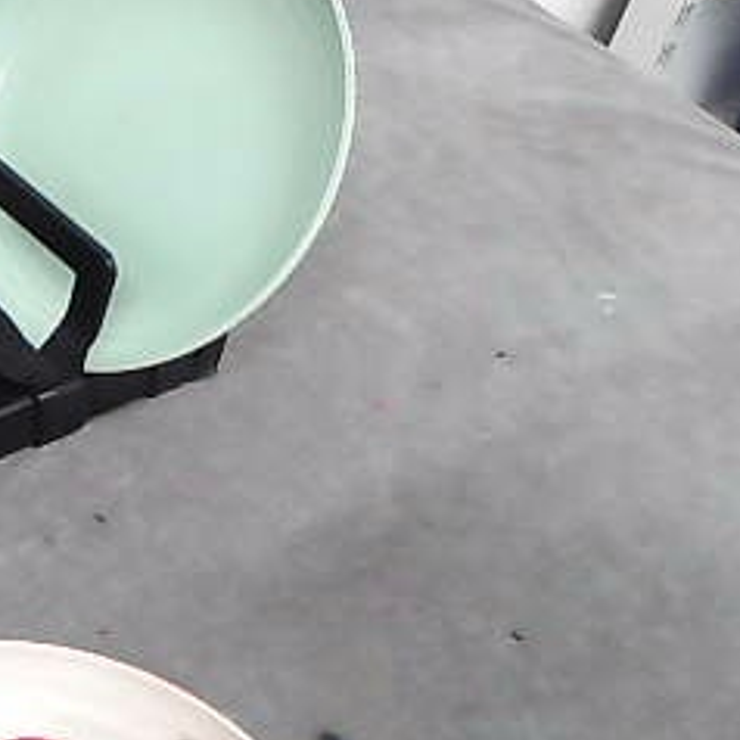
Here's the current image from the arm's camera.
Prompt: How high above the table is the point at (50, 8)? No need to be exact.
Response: 4 inches

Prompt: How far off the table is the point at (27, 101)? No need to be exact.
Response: 3 inches

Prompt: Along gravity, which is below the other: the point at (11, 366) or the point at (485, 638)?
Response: the point at (485, 638)

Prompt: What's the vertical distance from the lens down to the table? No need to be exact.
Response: 15 inches

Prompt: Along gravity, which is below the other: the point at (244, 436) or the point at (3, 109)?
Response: the point at (244, 436)

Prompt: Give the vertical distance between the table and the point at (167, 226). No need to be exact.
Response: 3 inches

